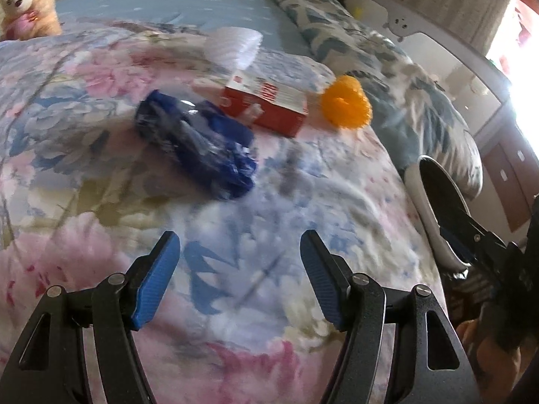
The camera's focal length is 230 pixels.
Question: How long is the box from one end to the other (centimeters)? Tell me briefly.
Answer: 8.3 cm, roughly.

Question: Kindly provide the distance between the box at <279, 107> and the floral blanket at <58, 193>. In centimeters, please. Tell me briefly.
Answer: My estimate is 20.5 cm.

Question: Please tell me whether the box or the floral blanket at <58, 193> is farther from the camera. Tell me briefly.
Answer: The box is farther.

